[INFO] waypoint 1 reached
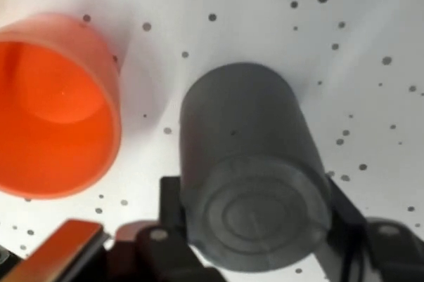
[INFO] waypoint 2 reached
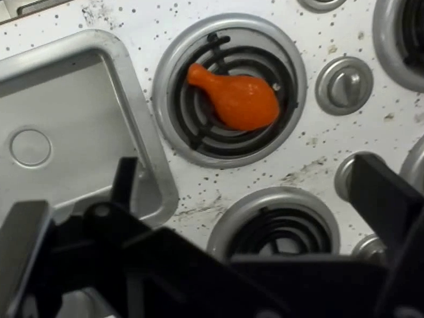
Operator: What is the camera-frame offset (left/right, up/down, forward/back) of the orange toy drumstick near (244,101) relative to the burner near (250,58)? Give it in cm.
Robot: left by 0.7 cm, down by 3.6 cm, back by 1.1 cm
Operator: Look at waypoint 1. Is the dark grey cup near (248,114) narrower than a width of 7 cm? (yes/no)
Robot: yes
